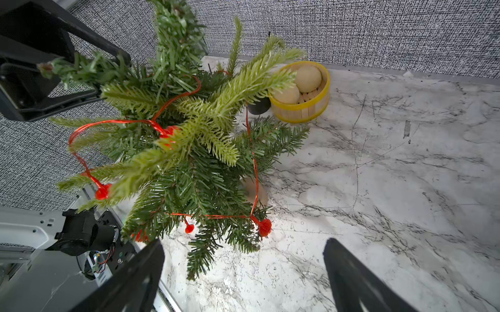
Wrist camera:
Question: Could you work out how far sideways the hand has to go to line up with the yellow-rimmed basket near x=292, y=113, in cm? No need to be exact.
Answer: right 13 cm

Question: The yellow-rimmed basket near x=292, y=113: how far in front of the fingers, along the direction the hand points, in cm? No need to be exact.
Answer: around 40 cm

